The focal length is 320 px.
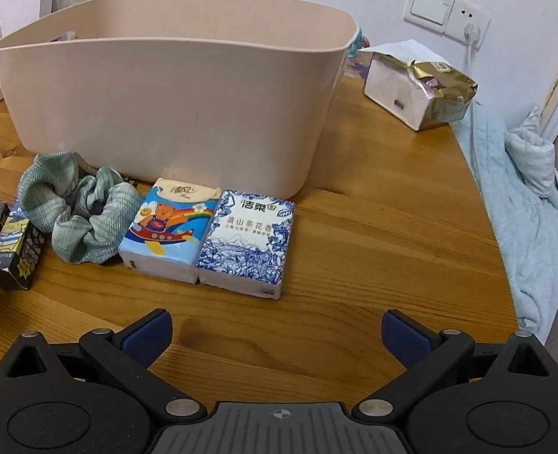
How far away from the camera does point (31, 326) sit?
14.8 centimetres

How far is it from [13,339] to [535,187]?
68.8cm

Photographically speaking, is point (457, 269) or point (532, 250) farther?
point (532, 250)

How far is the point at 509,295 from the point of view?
0.210 metres

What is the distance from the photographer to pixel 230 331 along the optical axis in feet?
0.560

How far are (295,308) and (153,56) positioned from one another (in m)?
0.160

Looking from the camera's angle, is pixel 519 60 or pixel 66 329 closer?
pixel 66 329

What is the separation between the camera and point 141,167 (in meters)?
0.216

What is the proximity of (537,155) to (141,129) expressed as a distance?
1.845ft

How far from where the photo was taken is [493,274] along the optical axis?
0.223m

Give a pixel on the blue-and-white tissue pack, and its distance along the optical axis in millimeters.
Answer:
(247, 242), 186 millimeters

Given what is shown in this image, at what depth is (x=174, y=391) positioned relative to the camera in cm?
6.2

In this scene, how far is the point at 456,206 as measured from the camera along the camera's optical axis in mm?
273

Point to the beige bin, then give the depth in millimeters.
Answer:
(179, 103), 168 millimeters

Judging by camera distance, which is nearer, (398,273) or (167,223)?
(167,223)

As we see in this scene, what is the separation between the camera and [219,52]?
142mm

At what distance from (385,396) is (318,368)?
10.9 cm

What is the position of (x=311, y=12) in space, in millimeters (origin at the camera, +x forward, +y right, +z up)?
(279, 32, 216)

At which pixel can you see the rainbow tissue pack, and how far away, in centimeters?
(166,233), 18.2 centimeters

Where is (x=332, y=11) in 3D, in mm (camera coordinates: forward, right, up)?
(269, 52, 211)
